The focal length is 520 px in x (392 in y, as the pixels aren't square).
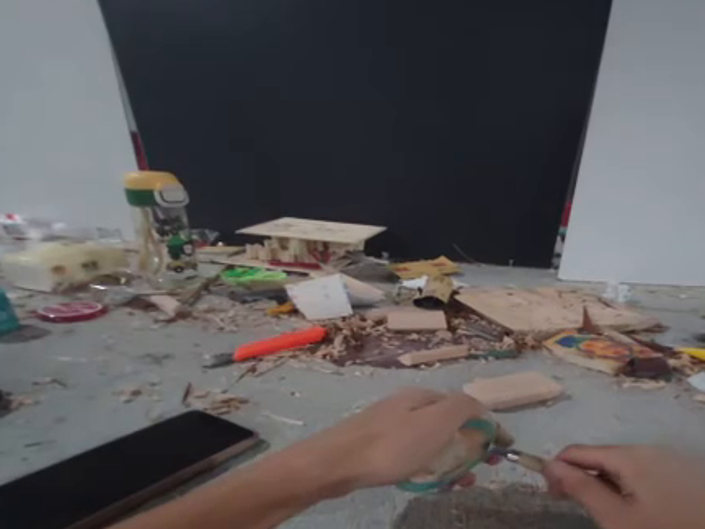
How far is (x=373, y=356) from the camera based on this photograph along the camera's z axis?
55.6 cm

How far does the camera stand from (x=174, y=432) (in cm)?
40.3

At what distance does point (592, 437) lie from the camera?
0.37m

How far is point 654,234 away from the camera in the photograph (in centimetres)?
159.5

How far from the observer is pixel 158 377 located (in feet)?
1.67

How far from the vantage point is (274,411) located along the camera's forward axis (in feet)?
1.41

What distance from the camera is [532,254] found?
5.116 ft

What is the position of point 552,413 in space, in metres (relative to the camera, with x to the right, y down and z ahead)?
(0.176, 0.170, 0.413)

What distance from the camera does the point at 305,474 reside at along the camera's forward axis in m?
0.22

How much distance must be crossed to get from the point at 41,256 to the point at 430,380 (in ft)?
2.00

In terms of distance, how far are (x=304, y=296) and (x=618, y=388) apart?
16.76 inches

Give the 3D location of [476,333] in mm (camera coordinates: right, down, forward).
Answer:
(151, 109, 616)

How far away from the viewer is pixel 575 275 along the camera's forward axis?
1547 mm

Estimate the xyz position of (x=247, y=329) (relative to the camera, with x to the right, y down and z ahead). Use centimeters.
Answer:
(-12.6, 10.7, 65.5)

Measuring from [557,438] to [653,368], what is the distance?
0.661 feet
